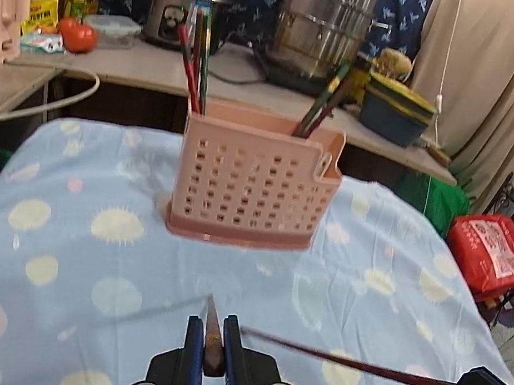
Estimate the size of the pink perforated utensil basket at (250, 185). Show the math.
Physical size ≈ 16.1 cm
Edges: (243, 246), (272, 112)
Apparent size = √((272 − 243)² + (246 − 112)²) = 137 px
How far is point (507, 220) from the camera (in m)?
1.000
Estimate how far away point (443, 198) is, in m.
0.942
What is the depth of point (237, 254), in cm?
39.3
